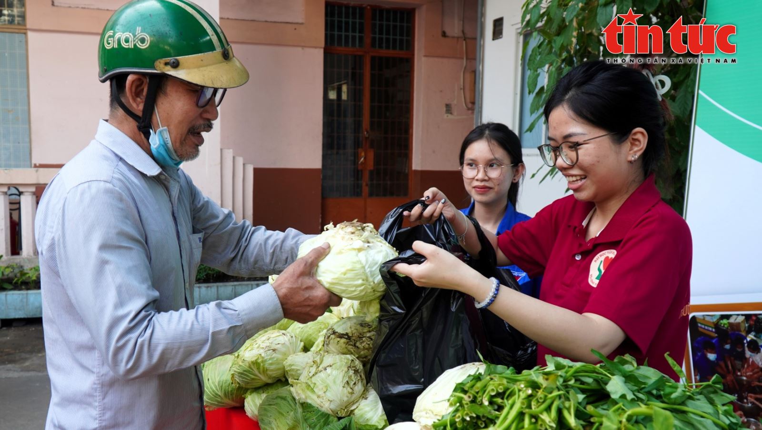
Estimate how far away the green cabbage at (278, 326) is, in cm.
292.4
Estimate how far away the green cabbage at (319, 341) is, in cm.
252.3
